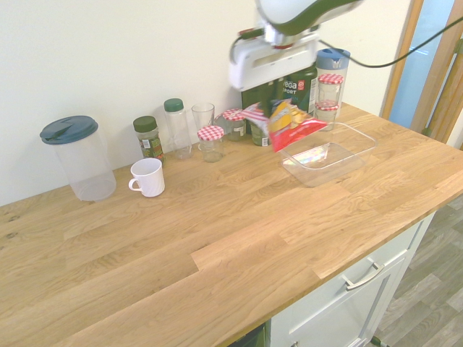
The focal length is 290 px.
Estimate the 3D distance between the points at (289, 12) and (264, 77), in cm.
18.8
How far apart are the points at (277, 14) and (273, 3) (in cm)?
1.3
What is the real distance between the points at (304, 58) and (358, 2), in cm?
17.3
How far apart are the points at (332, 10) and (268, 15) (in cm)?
8.3
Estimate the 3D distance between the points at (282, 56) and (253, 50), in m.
0.078
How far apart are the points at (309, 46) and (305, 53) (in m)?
0.016
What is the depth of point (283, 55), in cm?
54.0
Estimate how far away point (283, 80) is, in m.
0.588
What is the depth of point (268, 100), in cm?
61.9
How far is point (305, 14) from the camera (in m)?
0.347
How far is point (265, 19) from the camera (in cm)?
48.5
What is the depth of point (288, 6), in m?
0.349
